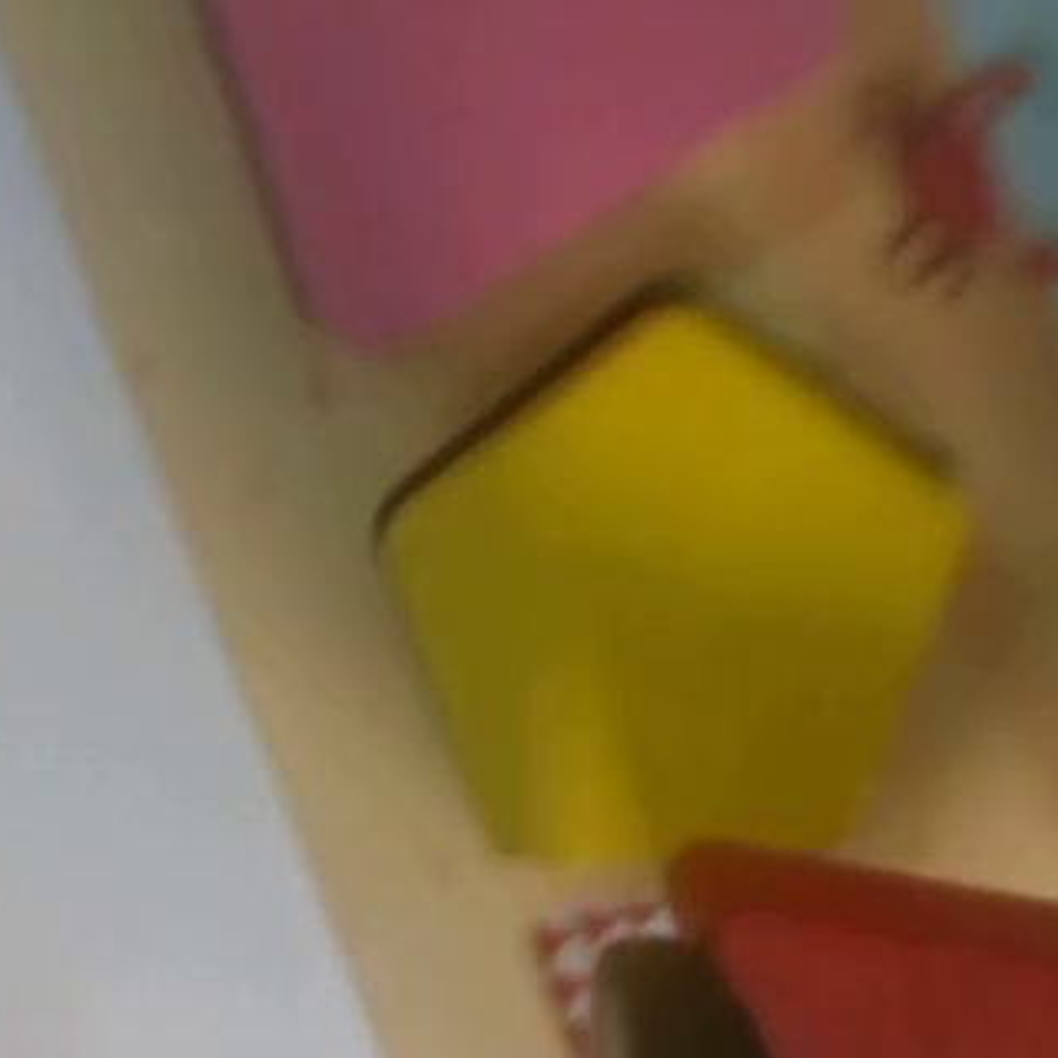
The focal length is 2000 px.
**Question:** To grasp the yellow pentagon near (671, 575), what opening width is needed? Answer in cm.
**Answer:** 3.8 cm

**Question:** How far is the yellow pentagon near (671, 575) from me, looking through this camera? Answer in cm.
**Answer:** 14.0 cm

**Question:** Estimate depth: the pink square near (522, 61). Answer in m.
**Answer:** 0.130 m

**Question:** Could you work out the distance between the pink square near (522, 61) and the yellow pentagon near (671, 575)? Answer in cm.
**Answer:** 3.6 cm

